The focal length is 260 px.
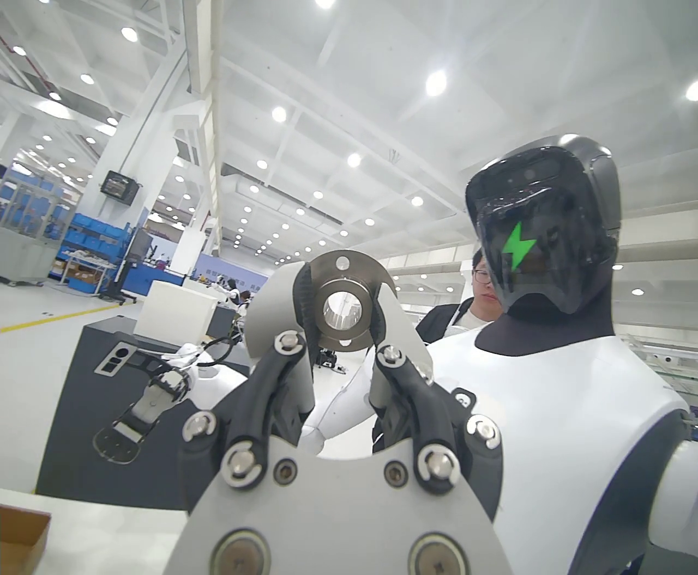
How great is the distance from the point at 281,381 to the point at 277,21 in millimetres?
5222

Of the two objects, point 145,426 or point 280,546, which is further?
point 145,426

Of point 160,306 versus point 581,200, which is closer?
point 581,200

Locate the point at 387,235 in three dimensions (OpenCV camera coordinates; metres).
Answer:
(1.464, -1.709, 8.024)

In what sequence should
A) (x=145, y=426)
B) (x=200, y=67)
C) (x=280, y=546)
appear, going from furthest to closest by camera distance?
(x=200, y=67) > (x=145, y=426) > (x=280, y=546)

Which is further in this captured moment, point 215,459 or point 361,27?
point 361,27

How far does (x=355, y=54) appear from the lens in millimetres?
3667

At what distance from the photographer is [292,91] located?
4.464 m

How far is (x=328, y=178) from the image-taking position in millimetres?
6459

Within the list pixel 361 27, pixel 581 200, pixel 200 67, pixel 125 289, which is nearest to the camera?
pixel 581 200

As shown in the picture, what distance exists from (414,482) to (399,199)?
22.213 ft

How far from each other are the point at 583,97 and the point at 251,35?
15.992 ft

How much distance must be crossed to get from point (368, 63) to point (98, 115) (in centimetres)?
603.6

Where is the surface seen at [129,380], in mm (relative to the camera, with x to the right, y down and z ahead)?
(-820, 349, 972)

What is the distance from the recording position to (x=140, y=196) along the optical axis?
4.739m

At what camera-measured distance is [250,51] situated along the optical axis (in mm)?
3958

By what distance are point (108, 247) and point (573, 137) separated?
21.165 feet

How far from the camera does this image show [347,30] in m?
3.398

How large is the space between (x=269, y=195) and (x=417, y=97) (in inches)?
194.26

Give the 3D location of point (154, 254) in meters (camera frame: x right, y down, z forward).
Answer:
(-4.817, -0.943, 6.569)

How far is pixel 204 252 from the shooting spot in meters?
7.523

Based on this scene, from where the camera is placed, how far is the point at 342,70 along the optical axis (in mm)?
3931

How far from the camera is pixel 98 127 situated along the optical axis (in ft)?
17.588
